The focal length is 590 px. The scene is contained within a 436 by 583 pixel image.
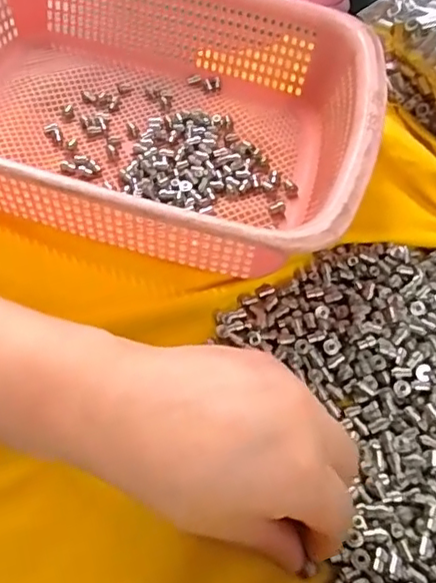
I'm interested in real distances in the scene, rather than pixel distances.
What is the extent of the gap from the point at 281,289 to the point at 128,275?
92mm

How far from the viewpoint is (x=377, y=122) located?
0.333m

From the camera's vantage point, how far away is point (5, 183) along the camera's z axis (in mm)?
314

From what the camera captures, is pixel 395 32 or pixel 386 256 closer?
pixel 386 256

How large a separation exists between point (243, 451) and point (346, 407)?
0.116 metres

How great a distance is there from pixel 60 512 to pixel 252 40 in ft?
1.089

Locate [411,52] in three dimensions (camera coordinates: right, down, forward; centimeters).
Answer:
(13.3, -16.5, 40.3)

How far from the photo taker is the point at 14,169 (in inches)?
11.02

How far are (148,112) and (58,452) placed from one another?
0.272m

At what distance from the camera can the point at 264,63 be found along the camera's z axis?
43.0 centimetres

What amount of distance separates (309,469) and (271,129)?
266 mm

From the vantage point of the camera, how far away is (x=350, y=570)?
278 mm

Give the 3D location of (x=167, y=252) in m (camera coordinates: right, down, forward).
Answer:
(-0.029, -0.022, 0.334)

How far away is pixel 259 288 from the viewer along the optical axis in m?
0.356

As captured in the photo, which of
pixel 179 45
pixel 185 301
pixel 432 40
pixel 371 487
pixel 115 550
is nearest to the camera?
pixel 115 550

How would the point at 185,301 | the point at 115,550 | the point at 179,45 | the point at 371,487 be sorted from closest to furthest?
the point at 115,550 → the point at 371,487 → the point at 185,301 → the point at 179,45

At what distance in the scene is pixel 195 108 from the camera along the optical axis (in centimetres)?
42.4

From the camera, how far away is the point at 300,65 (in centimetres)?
42.2

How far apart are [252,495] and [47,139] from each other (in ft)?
0.908

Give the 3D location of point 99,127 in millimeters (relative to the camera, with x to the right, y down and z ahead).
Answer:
(-84, -116, 407)

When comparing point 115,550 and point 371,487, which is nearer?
point 115,550

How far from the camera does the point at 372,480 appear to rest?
0.298m
